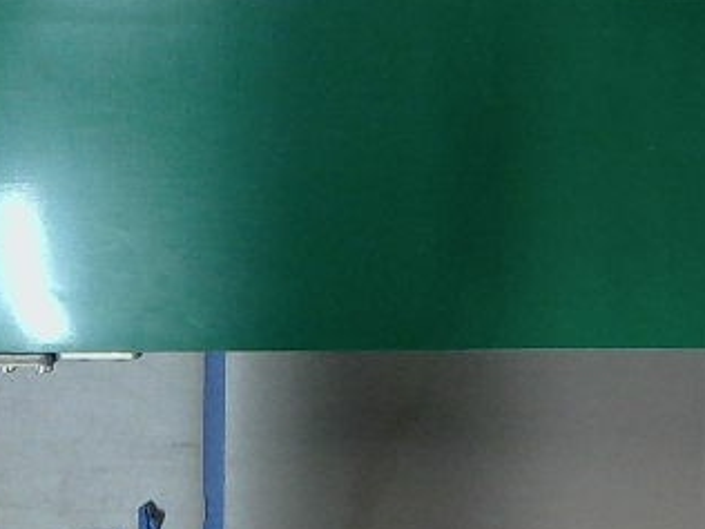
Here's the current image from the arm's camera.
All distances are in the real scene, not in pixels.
As the crow flies, the spot at (324, 90) to the spot at (465, 94) is 2 inches.
The nearer to the camera, of the spot at (257, 157) and the spot at (554, 507), is the spot at (257, 157).
The Euclidean distance from the spot at (257, 157) to the spot at (554, 507) measures 9 inches.
